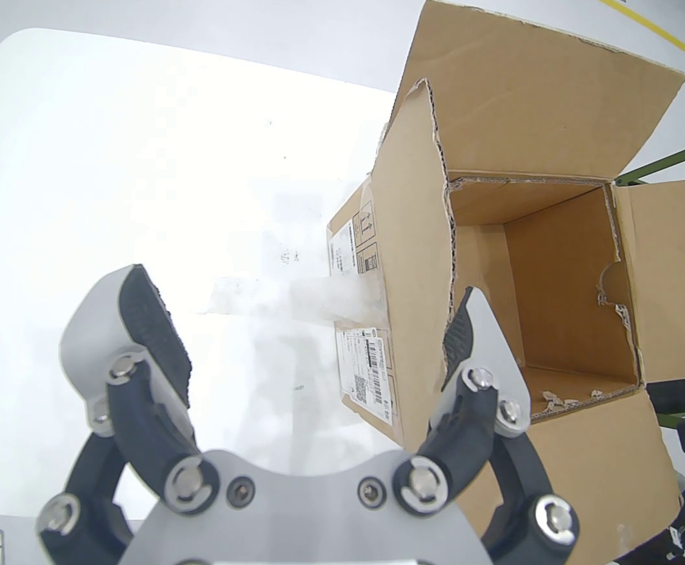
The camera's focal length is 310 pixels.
For this image, is the point at (x=327, y=84) less than 100 cm away from the camera? Answer yes or no. Answer: Yes
Quick check: how far is the point at (x=327, y=84) from the point at (x=242, y=239) in cm? Answer: ~26.9 cm
Is the point at (x=15, y=235) at less than 12 cm from the camera? Answer yes or no. Answer: No
Depth to the point at (x=337, y=378), please. Answer in cm. Answer: ~40.0 cm
